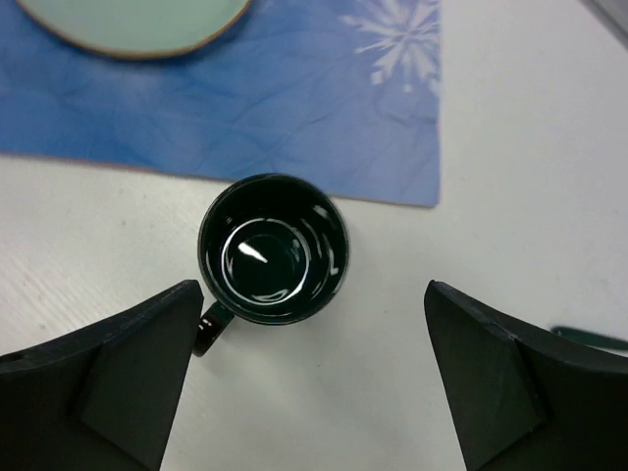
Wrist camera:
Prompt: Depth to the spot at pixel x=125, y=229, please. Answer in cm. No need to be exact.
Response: It's about 29 centimeters away.

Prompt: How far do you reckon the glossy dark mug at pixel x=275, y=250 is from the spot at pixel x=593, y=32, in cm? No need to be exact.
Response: ~42 centimeters

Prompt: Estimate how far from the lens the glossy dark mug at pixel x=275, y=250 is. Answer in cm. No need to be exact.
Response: I'd say 30 centimeters.

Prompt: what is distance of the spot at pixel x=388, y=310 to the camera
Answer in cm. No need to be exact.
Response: Around 31 centimeters.

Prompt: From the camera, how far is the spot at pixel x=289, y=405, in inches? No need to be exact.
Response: It's roughly 11 inches from the lens.

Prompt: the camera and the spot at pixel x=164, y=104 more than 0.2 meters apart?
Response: yes

